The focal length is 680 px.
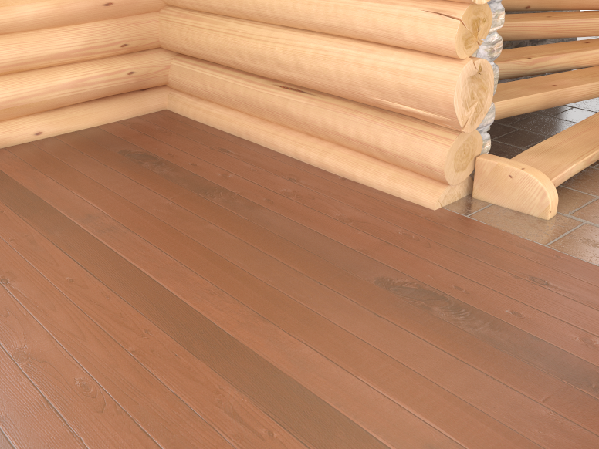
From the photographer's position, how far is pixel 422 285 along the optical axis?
335 centimetres

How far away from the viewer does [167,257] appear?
145 inches

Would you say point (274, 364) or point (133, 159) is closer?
point (274, 364)

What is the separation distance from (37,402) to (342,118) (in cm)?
274

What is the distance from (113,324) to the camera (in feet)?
10.2

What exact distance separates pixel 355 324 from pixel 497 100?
2174 millimetres

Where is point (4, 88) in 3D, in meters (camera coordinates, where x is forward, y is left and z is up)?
(5.24, 2.23, 1.03)

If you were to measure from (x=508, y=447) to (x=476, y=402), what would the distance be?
0.24 meters

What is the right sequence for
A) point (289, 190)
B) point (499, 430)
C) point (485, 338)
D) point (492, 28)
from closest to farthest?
point (499, 430) < point (485, 338) < point (492, 28) < point (289, 190)

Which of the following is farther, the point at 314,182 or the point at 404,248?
the point at 314,182

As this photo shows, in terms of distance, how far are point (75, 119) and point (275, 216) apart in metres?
2.46

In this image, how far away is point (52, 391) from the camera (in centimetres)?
269

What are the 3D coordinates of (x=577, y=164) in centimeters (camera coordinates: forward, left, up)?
(423, -172, 37)

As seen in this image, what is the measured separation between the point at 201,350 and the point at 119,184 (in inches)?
80.5

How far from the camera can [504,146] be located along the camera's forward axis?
5104 millimetres

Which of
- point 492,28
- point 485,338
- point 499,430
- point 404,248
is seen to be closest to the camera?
point 499,430

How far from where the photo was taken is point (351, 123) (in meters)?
4.53

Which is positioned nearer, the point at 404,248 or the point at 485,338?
the point at 485,338

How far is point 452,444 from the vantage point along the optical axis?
2375mm

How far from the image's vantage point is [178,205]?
428 centimetres

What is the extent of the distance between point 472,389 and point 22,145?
4.16 meters

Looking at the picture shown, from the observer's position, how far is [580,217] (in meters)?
3.99

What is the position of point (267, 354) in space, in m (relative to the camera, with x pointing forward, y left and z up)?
(2.87, 0.14, -0.55)
